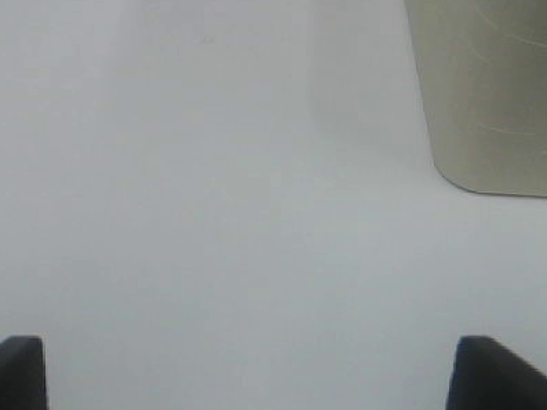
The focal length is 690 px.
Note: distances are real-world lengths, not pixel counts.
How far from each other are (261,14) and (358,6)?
3.42 inches

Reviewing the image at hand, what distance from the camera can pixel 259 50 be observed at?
1.828 feet

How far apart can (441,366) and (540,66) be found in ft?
0.568

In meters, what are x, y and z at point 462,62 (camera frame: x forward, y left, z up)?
(0.420, -0.113, 0.085)

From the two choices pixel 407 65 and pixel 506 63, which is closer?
pixel 506 63

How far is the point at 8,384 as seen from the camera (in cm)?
9.9

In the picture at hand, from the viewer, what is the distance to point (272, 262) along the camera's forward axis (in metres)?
0.424

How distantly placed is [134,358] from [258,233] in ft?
0.371

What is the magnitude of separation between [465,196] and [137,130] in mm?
232

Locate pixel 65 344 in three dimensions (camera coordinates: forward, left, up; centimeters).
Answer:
(37.8, 11.5, -7.7)

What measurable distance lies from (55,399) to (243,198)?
17.2 cm

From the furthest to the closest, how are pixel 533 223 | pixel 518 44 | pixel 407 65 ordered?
pixel 407 65 → pixel 533 223 → pixel 518 44

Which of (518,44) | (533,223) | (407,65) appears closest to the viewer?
(518,44)

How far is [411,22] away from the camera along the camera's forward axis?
1.897 feet

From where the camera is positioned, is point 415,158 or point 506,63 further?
point 415,158

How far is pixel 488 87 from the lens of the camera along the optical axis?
406 mm

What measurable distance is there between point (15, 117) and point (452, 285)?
32.1 cm

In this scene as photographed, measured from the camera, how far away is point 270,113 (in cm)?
51.1

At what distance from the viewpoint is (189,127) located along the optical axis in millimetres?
495

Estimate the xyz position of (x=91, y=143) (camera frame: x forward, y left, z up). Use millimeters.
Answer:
(478, 127, 43)

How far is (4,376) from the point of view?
9.9 centimetres

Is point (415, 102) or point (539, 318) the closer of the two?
point (539, 318)

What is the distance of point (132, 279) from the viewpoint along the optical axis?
0.408m
